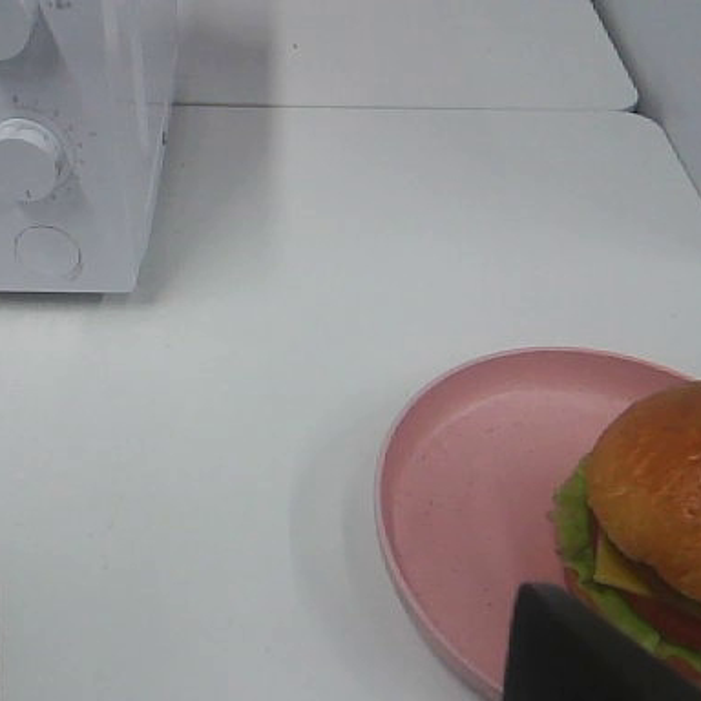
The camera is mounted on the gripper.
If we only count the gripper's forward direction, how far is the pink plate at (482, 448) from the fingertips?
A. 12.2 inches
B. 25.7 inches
A
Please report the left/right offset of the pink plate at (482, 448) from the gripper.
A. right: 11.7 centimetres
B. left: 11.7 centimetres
A
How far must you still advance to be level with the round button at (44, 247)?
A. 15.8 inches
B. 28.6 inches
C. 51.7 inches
A
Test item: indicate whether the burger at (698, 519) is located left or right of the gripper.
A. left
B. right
B
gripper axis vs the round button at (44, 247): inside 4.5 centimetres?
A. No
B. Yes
A
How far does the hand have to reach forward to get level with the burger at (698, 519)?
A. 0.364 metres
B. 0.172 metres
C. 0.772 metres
B
